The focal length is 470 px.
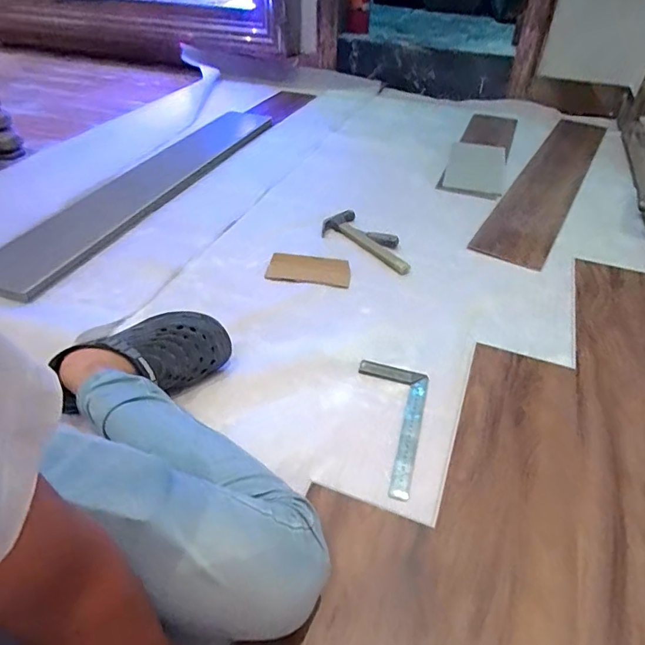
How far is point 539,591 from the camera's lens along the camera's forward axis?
0.570 meters

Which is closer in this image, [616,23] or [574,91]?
[616,23]

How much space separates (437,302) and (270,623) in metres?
0.675

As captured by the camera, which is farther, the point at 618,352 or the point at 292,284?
the point at 292,284

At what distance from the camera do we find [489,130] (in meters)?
1.693

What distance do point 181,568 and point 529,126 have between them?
1.789 m

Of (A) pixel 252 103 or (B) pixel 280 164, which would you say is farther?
(A) pixel 252 103

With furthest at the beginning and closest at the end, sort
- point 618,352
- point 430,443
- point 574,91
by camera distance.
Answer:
point 574,91 > point 618,352 > point 430,443

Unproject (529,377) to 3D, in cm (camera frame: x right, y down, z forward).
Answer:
(37.2, 9.9, 83.7)

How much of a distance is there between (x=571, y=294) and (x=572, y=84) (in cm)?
115.9

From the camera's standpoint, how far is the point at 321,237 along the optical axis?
3.803 feet

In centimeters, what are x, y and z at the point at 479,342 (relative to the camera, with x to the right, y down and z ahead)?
(30.2, 3.8, 89.5)

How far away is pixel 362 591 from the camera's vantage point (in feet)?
1.886

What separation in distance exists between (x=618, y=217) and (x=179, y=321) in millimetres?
1116

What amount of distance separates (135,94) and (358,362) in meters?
1.933

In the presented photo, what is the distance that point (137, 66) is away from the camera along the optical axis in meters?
2.301

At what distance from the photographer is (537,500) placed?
65.7cm

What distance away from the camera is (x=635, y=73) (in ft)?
5.301

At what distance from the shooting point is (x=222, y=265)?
3.493ft

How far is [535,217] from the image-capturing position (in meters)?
1.217

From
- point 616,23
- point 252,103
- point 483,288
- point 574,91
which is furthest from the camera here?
point 252,103

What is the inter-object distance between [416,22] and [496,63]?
664 millimetres

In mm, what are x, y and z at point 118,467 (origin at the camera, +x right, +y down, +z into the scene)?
(-198, 142, 455)
